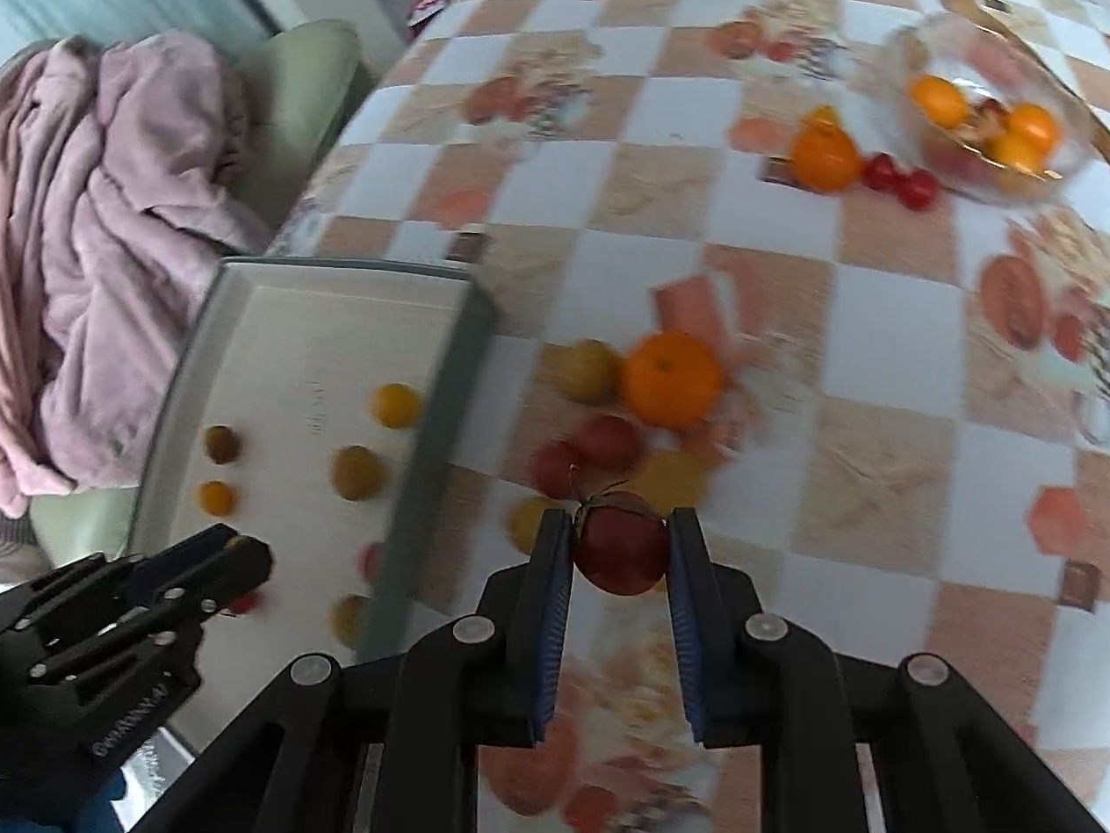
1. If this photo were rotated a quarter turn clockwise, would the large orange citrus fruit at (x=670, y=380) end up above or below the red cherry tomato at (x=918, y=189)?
above
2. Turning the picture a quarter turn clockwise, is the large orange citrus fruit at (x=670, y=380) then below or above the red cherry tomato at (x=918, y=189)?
above
